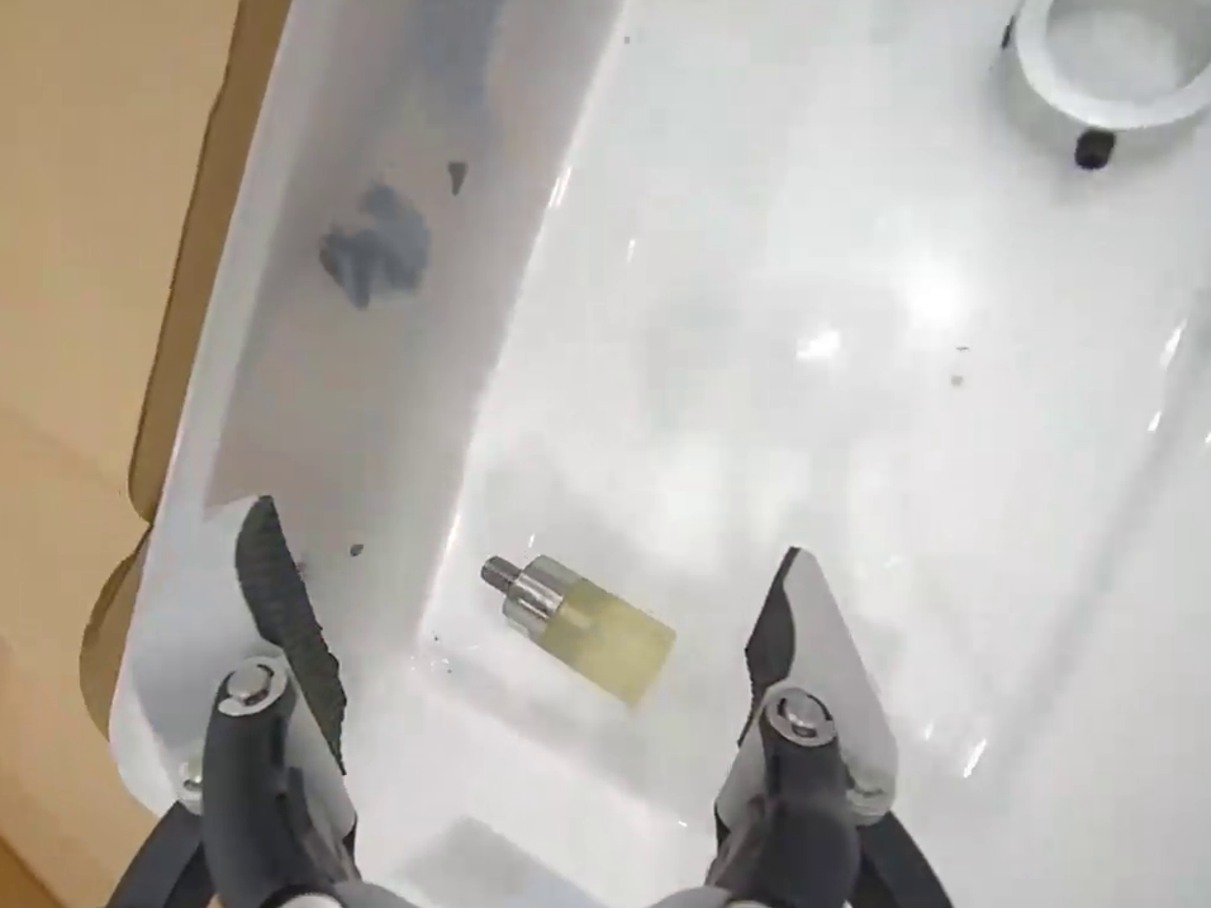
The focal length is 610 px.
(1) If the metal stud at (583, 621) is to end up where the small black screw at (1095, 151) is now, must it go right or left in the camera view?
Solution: Right
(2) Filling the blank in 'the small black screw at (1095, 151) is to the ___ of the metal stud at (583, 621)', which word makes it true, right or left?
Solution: Right
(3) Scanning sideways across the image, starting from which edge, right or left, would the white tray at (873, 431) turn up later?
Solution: Left
